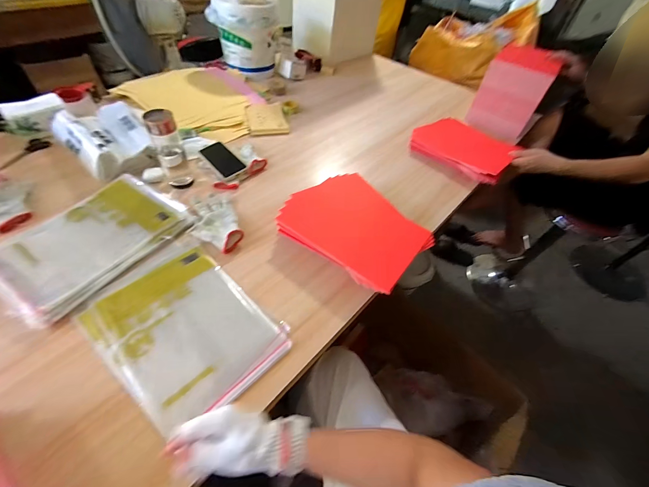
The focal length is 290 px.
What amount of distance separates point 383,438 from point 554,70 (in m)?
1.332

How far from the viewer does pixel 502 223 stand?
4.708 ft

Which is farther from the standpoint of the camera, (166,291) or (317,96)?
(317,96)

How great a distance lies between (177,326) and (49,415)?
196 mm

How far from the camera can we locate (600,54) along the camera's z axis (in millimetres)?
1271

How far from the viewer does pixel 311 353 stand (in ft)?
1.724

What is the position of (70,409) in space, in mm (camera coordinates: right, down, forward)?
(-377, 246, 425)

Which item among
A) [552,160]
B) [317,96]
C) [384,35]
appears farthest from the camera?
[384,35]

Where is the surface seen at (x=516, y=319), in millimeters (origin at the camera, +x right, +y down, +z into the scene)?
(993, 392, 1483)

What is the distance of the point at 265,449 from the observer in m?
0.339

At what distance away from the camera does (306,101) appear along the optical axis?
3.703 ft

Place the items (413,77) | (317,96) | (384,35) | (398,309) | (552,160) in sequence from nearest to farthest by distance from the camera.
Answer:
1. (552,160)
2. (317,96)
3. (398,309)
4. (413,77)
5. (384,35)

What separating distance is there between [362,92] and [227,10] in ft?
1.963

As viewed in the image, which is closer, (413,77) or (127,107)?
(127,107)

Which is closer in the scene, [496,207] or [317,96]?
[317,96]

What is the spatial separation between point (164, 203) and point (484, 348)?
1476 mm

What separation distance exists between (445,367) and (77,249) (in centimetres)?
117.2

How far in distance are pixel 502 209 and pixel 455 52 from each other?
967 mm

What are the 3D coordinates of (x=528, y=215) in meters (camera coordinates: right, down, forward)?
(1.044, -0.144, 1.464)

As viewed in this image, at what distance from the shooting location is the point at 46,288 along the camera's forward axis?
523 mm

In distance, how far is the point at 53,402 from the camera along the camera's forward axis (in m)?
0.428

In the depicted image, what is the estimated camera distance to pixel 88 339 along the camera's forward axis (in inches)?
19.66

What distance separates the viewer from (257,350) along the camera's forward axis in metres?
0.513
